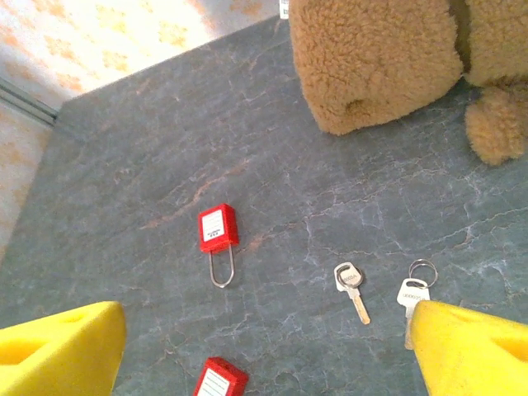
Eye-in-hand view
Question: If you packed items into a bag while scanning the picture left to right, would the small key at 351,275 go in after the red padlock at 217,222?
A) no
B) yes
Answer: B

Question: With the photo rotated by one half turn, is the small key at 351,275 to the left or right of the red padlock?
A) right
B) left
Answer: B

